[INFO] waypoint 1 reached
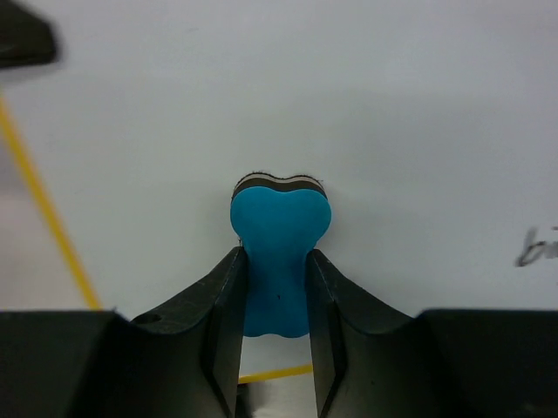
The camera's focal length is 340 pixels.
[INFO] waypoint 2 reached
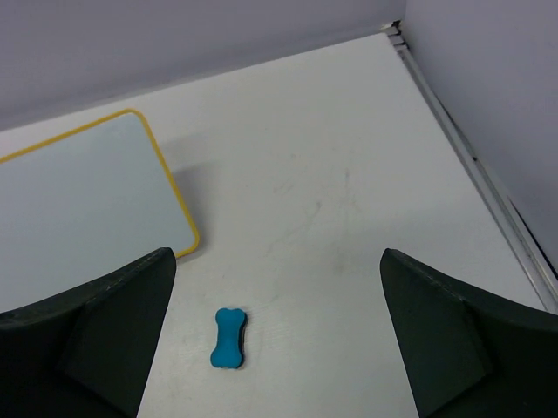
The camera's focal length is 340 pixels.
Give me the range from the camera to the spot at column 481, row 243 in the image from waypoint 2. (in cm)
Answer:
46cm.
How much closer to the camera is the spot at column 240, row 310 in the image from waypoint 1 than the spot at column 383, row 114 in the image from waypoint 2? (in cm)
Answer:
47cm.
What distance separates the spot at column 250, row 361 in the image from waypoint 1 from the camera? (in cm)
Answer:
20cm.
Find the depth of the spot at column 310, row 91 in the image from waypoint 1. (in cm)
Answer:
26cm.
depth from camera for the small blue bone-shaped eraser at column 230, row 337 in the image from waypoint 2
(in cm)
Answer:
42cm.
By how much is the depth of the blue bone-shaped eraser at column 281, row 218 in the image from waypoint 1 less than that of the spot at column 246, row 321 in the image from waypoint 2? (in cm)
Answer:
32cm.
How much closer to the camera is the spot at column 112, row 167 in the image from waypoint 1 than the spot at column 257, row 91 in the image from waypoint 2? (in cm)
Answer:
38cm.
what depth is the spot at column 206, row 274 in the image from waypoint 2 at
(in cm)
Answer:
49cm.
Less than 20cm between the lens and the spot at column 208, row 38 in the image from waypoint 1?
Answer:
No.
